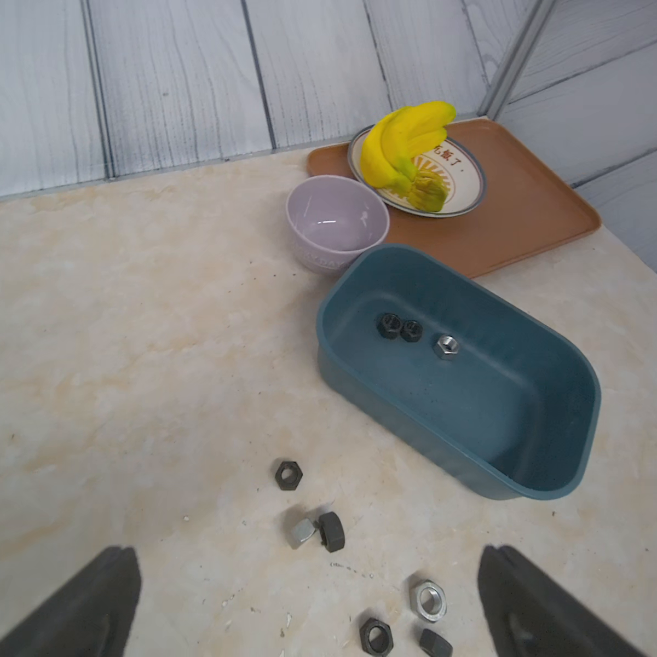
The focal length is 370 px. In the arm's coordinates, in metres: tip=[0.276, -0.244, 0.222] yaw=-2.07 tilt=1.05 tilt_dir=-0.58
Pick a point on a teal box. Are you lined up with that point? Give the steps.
Teal box: pixel (500, 399)
Spot straight below the gripper: (253, 585)
Gap right in the image: about 0.239 m
Gap up in the image: about 0.152 m
Image right, in the arm's axes = (cos(yaw), sin(yaw)) = (cos(-2.07), sin(-2.07)) = (-0.479, -0.878)
Image up, in the arm's axes = (-sin(yaw), cos(yaw)) = (0.878, -0.479)
Move = gap right * image right + gap up * image up = 0.239 * (-0.479, -0.878) + 0.152 * (0.878, -0.479) = (0.019, -0.283) m
Target = tip + move = (0.276, -0.244) + (0.019, -0.283) = (0.295, -0.527) m
Distance to move = sqrt(0.019^2 + (-0.283)^2) = 0.284 m
Lined up (within 0.02 m)? 0.284 >= 0.02, so no
